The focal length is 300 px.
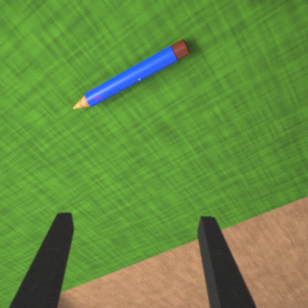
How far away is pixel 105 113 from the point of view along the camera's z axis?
0.964 feet

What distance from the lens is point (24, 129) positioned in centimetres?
30.2

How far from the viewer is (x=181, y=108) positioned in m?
0.294

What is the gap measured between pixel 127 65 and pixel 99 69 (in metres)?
0.025

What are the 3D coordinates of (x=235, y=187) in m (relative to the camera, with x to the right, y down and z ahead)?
(0.095, 0.039, 0.357)

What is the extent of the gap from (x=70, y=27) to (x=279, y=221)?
4.344 ft

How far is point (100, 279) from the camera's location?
1.601 m

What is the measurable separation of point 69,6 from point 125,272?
1.530 meters

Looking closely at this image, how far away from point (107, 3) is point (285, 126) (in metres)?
0.205

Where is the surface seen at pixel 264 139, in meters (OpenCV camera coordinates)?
(0.113, -0.015, 0.318)

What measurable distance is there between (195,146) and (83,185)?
138 millimetres

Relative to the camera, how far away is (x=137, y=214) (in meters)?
0.381

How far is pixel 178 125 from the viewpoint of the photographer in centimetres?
30.5

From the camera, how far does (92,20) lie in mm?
243

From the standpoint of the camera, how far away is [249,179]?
1.148 ft

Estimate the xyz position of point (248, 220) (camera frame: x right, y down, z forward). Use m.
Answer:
(0.408, 0.294, 1.342)

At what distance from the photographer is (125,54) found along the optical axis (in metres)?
0.260
